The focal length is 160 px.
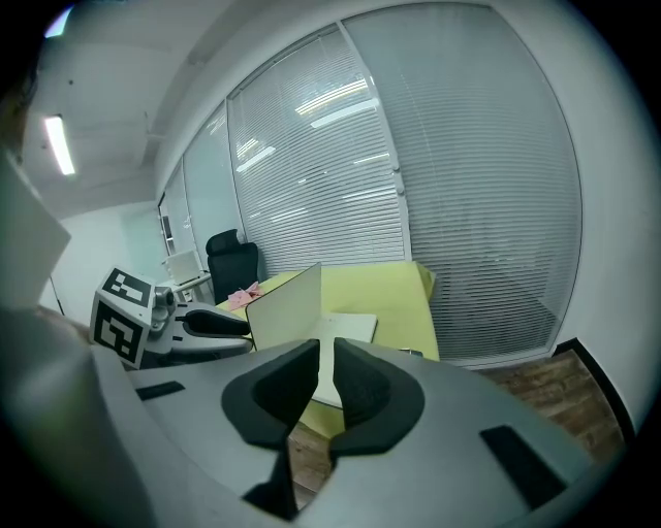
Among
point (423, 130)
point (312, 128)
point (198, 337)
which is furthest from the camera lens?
point (312, 128)

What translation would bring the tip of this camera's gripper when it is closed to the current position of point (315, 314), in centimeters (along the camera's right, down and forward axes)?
(-2.7, 6.7, 23.6)

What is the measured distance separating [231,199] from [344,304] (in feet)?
3.881

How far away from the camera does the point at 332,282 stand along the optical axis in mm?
628

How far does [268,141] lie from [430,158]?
0.921 m

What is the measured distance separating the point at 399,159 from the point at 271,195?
0.743m

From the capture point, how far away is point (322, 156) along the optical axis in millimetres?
709

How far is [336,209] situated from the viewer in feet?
2.499

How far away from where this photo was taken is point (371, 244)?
2.426 ft

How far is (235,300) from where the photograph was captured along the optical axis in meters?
0.603

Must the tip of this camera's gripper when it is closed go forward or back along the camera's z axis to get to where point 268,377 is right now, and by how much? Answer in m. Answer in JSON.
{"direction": "back", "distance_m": 0.053}

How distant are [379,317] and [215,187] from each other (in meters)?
1.571

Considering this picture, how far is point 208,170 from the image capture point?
3.659ft

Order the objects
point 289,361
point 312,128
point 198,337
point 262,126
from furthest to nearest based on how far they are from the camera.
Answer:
1. point 262,126
2. point 312,128
3. point 198,337
4. point 289,361

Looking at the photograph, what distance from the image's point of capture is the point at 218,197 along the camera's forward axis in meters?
1.122

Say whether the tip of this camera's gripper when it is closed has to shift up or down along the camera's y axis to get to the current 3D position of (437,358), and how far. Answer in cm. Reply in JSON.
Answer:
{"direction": "down", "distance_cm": 9.7}

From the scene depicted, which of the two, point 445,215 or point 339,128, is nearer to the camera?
point 445,215

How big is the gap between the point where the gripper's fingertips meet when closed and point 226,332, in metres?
0.186

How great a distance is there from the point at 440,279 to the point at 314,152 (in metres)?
0.905

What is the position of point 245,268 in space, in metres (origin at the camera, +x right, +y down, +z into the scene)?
(-0.605, 0.052, 1.031)

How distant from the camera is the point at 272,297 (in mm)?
218

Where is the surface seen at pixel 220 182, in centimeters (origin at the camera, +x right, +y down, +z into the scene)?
(-92.0, -66.8, 106.8)

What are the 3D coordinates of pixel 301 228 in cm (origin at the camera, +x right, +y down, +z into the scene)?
(-16.7, -18.9, 87.4)

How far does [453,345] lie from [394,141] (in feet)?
3.681

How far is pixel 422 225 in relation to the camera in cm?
63.2

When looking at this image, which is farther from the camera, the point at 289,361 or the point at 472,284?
the point at 472,284

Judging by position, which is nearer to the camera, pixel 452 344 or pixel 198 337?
pixel 198 337
